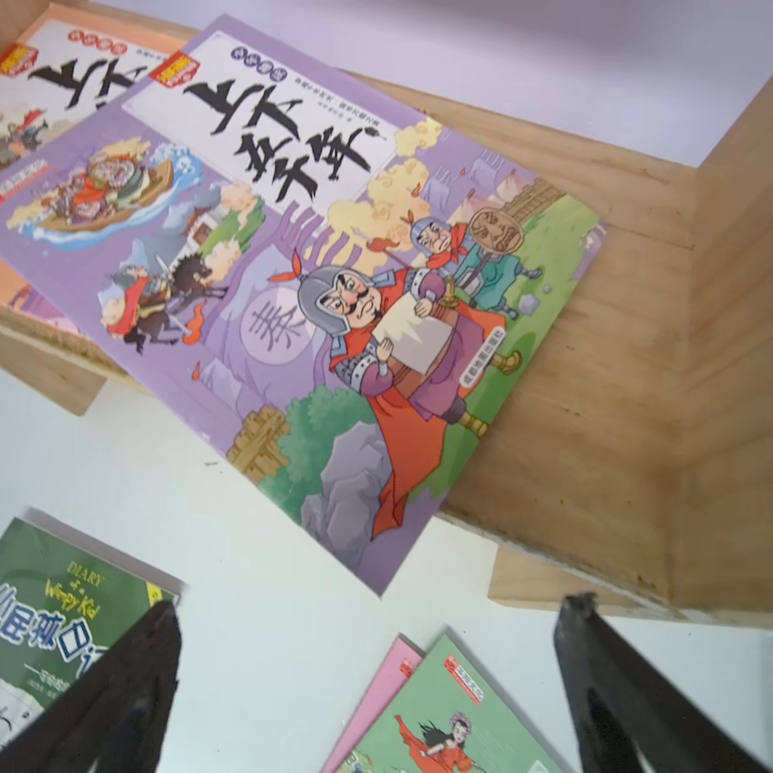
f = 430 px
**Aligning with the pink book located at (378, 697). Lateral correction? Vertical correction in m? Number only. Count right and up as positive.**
(0.009, -0.232)

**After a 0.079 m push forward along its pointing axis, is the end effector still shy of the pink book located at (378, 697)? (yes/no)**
Yes.

